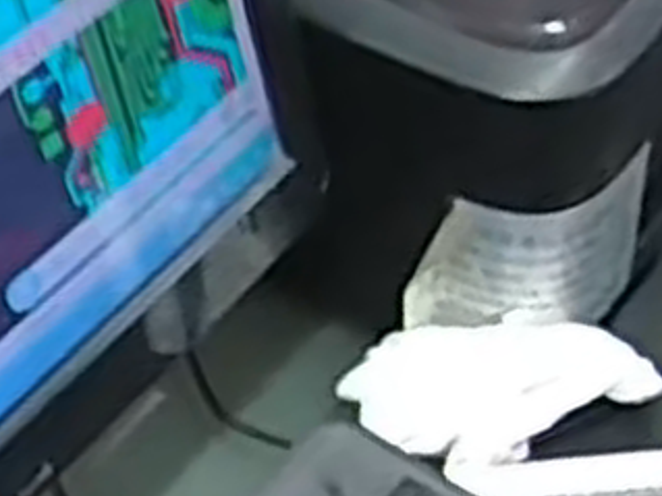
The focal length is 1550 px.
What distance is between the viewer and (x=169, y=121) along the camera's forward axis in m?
0.388

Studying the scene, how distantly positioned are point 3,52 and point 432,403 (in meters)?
0.181

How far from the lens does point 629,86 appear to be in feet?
1.416

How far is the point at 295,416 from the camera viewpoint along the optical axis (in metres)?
0.476

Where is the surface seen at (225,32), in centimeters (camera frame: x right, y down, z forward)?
(-2.6, -5.4, 39.8)

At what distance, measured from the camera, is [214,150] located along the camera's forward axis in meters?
0.407

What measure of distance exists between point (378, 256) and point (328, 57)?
0.214 ft

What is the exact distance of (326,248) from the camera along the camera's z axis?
1.517 ft

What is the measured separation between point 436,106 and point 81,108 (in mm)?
102

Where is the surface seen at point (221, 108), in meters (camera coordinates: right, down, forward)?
(-0.028, -0.035, 0.403)

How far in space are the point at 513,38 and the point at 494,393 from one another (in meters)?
0.108

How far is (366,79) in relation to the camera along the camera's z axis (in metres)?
0.422

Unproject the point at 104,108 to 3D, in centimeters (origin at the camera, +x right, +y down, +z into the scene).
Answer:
(-5.2, -3.2, 36.9)

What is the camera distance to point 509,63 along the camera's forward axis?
41.2 centimetres

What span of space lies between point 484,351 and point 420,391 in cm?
2.3

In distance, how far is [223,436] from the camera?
1.542ft

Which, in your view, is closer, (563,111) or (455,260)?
(563,111)

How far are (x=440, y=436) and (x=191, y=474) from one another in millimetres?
75

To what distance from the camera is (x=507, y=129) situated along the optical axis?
0.415 meters

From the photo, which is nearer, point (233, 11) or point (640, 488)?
point (233, 11)
